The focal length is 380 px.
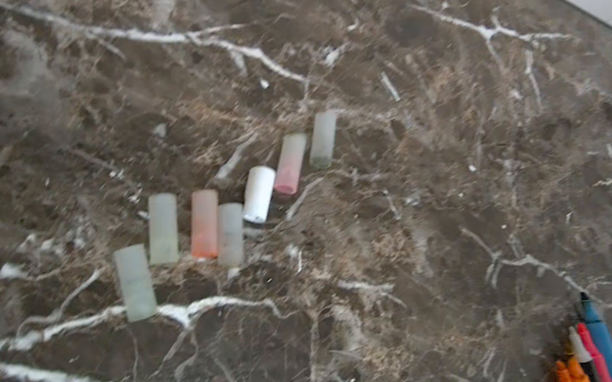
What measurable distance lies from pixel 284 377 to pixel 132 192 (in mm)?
138

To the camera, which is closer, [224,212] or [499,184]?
[224,212]

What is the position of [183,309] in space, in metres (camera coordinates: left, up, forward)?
(0.071, -0.063, 0.207)

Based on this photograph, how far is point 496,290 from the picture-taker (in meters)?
0.34

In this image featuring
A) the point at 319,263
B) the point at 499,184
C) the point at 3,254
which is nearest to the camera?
the point at 3,254

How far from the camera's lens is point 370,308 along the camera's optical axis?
273 mm

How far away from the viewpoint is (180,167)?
22.3 centimetres

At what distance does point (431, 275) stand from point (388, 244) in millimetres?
45

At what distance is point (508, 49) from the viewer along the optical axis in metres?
0.44

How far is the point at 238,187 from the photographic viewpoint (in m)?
0.24

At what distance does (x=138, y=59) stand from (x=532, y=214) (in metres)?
0.37

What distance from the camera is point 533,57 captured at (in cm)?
45.8

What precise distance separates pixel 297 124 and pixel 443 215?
0.15 m

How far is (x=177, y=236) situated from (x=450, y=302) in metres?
0.22

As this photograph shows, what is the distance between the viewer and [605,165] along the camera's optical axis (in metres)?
0.48

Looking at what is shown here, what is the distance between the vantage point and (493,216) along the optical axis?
364 mm

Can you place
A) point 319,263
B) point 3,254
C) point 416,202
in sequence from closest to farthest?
point 3,254 < point 319,263 < point 416,202

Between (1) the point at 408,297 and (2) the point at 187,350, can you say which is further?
(1) the point at 408,297

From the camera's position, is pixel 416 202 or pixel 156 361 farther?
pixel 416 202

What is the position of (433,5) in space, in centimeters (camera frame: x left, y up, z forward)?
(-11.9, 16.7, 38.7)

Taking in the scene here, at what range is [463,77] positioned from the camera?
1.267 feet

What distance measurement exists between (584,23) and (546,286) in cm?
35.2

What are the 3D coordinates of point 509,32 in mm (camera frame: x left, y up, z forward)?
(-214, 160, 445)
